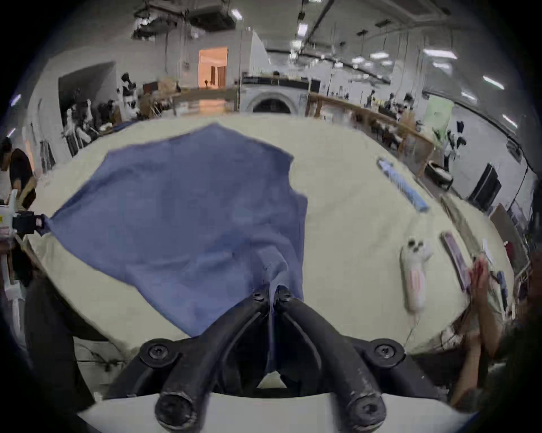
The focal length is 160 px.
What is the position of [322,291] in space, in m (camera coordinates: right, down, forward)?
(0.060, 0.087, 0.167)

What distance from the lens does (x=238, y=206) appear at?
24.1cm

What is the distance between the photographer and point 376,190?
0.343m

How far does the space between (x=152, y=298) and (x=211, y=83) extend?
6924mm

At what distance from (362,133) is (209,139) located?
92.8 centimetres

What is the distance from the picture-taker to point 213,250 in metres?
0.189

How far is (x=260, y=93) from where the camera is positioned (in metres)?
1.096

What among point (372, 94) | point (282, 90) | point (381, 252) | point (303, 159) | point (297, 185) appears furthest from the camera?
point (372, 94)

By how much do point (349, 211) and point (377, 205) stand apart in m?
0.092

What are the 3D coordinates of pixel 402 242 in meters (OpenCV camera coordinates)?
(0.246, 0.048, 0.231)

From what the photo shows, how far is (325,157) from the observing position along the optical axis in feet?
1.408

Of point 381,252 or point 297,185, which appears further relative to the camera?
point 297,185

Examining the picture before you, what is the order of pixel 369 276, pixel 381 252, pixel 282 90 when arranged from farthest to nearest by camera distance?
pixel 282 90
pixel 381 252
pixel 369 276

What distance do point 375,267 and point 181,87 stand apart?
222.0 centimetres

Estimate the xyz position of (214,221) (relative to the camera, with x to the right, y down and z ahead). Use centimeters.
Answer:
(-8.2, 0.7, 22.1)

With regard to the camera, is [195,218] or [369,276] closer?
[369,276]

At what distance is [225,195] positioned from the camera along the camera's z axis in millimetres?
256

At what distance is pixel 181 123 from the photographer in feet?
2.134

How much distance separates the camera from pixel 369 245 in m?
0.221

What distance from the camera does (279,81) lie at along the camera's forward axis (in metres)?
1.010

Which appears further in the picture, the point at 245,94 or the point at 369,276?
the point at 245,94

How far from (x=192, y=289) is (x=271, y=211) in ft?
0.498

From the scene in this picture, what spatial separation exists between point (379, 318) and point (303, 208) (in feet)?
0.632
